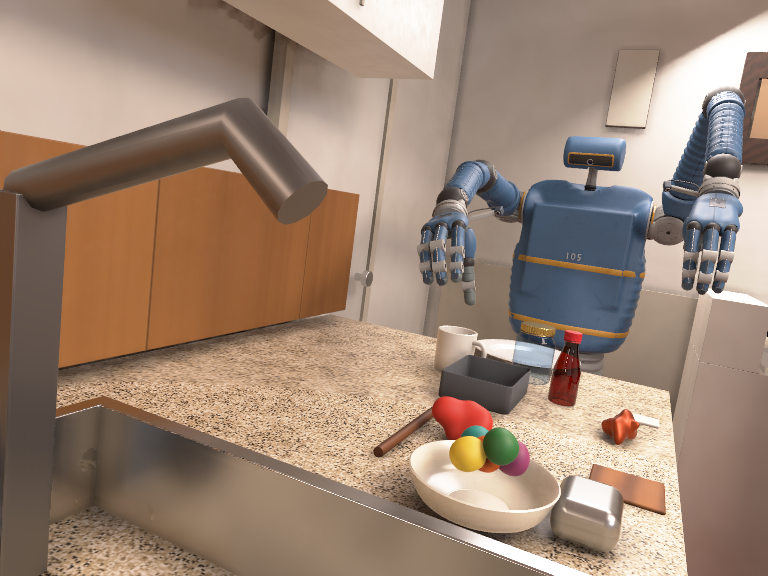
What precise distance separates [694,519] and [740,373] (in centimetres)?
53.4

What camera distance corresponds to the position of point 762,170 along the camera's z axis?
2288 mm

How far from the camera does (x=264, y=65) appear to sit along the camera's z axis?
1500 millimetres

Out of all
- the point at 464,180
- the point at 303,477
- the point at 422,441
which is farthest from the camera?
the point at 464,180

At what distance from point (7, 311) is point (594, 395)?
1.14 metres

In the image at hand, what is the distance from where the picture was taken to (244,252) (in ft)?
4.10

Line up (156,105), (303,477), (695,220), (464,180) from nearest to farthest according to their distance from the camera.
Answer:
(303,477), (156,105), (695,220), (464,180)

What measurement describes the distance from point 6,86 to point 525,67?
2.26m

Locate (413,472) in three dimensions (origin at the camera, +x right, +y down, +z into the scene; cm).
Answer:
(3.4, 21.2, 65.2)

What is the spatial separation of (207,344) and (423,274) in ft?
1.65

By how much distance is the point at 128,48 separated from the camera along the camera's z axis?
1.13 m

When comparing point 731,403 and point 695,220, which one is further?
point 731,403

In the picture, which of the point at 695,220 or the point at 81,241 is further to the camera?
the point at 695,220

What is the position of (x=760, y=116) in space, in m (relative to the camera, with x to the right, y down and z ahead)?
(1.494, -0.681, 2.250)

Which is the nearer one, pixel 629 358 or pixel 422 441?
pixel 422 441

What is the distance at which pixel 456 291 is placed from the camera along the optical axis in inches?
112.66

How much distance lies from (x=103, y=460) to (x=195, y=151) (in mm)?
392

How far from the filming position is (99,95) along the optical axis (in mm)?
1092

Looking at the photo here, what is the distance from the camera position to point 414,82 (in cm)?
234.4

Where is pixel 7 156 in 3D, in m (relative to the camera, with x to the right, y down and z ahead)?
(-0.511, -0.178, 0.769)

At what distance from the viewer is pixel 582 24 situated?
254.1 cm

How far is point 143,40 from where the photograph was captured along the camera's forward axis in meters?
1.16

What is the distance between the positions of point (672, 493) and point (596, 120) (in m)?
2.10
